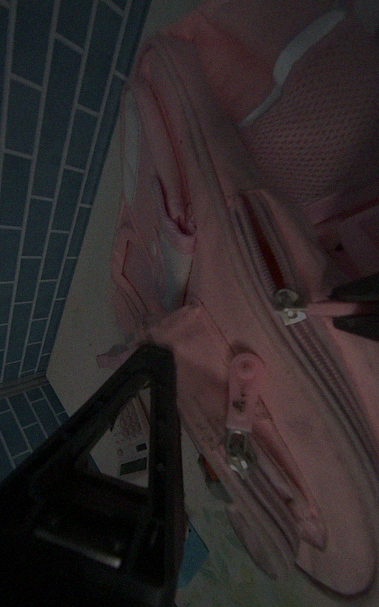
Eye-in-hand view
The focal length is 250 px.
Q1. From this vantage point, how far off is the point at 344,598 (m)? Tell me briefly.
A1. Somewhere near 0.103 meters.

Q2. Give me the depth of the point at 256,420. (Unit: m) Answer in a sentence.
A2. The camera is 0.110 meters from the point at 256,420.

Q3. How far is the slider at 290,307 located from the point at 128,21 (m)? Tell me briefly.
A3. Best guess: 0.505 meters.

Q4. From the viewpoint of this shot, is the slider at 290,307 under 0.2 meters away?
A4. yep

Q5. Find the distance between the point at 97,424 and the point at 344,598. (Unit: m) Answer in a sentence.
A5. I'd say 0.127 meters.

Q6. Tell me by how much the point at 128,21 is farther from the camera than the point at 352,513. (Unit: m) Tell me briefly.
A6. Just about 0.278 meters.

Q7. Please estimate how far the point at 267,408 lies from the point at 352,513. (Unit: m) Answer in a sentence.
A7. I get 0.052 meters.

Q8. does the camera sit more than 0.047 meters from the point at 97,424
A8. yep

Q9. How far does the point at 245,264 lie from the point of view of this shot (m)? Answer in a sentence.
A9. The point at 245,264 sits about 0.103 meters away.

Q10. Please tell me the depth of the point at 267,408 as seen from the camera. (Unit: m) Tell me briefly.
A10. Approximately 0.110 meters.

